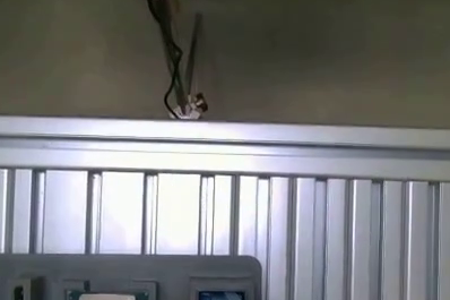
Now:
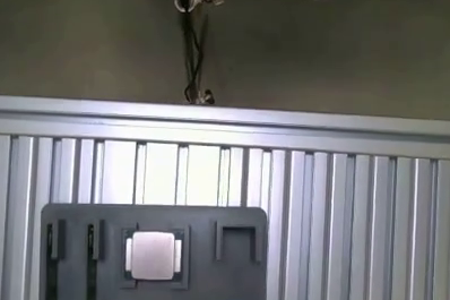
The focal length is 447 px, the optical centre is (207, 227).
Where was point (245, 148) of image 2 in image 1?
[233, 176]
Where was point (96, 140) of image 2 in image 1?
[35, 170]
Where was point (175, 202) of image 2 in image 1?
[143, 248]
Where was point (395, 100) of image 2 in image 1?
[407, 99]
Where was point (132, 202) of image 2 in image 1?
[85, 249]
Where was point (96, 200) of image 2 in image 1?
[38, 248]
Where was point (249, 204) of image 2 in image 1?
[240, 251]
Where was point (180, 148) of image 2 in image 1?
[147, 178]
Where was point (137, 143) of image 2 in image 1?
[89, 172]
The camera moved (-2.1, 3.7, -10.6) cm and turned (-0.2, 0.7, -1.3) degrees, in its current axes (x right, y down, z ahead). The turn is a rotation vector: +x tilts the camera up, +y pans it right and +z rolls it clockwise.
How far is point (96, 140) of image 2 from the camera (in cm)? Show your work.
In image 1: (35, 170)
Lens distortion: small
Without the rotation = (35, 170) rotated by (0.2, -0.7, 1.3) degrees = (30, 164)
Disparity in x = 30 - 96 = -66 px
Pixels from centre = 30 - 207 = -177 px
Depth = (focal length * move right - pixels from centre * move ahead) / disparity = (447 * (-2.1) - (-177) * (-10.6)) / (-66) = (-938.7 - 1876.2) / (-66) = -2814.9 / (-66) = 42.6 cm
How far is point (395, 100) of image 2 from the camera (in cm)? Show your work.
In image 1: (407, 99)
Lens distortion: small
Without the rotation = (407, 99) rotated by (0.2, -0.7, 1.3) degrees = (404, 102)
Disparity in x = 404 - 395 = 9 px, too small to triangulate
Depth: about 128.8 cm
